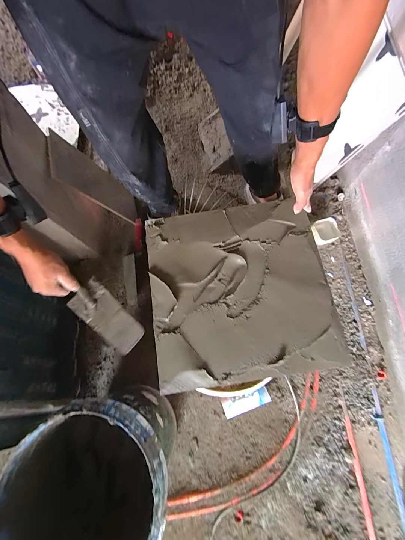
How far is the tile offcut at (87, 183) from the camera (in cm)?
81.1
